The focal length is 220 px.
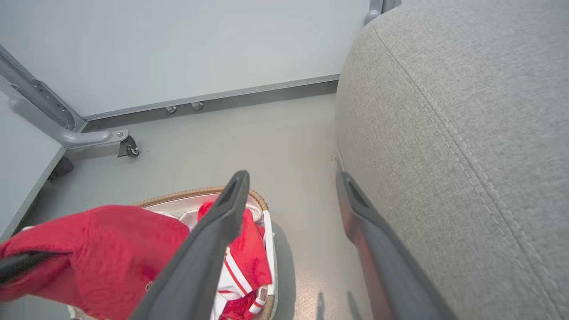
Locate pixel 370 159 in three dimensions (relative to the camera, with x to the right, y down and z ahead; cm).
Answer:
(9.6, 0.1, 24.3)

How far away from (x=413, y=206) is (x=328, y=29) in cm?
52.2

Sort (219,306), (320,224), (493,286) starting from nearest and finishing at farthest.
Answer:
(493,286)
(219,306)
(320,224)

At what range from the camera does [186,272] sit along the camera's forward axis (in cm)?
6.0

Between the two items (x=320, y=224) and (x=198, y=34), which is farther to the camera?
(x=198, y=34)

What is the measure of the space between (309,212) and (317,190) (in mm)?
58

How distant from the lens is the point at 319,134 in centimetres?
61.7

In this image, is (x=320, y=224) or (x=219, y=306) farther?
(x=320, y=224)

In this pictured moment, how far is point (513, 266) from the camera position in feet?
0.375

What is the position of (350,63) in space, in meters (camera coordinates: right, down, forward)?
(0.096, -0.137, 0.313)

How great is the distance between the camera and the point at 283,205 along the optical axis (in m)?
0.504

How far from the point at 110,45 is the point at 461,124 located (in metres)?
0.750

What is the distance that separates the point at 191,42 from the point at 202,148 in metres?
0.288

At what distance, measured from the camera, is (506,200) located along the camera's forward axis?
0.126m

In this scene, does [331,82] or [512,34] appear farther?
[331,82]

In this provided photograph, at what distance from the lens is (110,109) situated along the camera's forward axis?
0.705 m

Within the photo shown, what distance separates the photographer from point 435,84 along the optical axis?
188mm

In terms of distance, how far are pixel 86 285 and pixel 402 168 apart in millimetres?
291

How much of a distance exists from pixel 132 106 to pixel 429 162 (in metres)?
0.827

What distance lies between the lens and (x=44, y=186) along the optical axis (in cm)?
67.0

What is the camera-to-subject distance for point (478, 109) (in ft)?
0.516

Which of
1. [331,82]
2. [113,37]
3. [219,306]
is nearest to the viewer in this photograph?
[219,306]

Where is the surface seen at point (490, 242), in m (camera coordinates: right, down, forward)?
(0.123, 0.050, 0.126)
